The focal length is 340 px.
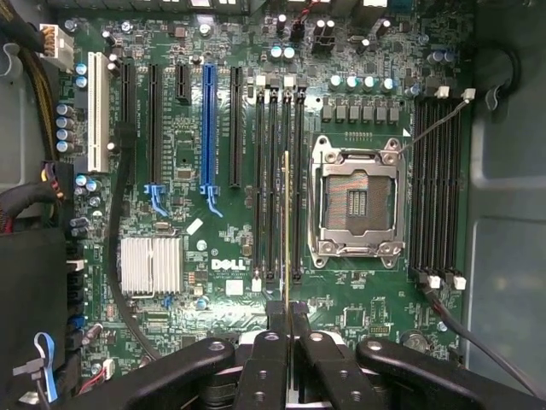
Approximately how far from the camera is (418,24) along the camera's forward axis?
0.864 ft

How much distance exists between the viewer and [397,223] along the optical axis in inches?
10.49

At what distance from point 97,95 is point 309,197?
0.570ft

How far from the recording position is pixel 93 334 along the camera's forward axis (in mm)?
255

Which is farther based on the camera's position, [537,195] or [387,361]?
[537,195]

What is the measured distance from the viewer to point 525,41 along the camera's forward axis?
0.218m

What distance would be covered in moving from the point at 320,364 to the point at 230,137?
197mm

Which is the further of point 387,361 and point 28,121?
point 28,121

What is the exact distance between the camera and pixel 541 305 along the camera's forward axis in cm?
20.3

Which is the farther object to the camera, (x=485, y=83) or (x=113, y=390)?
(x=485, y=83)

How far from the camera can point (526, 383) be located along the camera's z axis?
189 millimetres

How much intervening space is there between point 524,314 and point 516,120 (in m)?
0.130

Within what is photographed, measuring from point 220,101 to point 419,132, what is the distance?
15.7 cm

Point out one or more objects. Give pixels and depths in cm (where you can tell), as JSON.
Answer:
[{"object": "ribbed silver heatsink", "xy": [152, 265], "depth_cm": 25.7}, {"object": "green motherboard", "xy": [197, 137], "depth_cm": 26.0}, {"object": "open silver processor socket", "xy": [357, 201], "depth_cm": 26.5}, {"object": "ram", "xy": [286, 230]}]

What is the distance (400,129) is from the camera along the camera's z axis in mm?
265

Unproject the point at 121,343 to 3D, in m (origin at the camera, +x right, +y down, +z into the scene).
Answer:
(-0.120, 0.107, 0.266)

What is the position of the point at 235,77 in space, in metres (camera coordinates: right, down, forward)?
(-0.028, -0.099, 0.252)

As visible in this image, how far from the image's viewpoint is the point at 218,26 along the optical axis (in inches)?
10.13
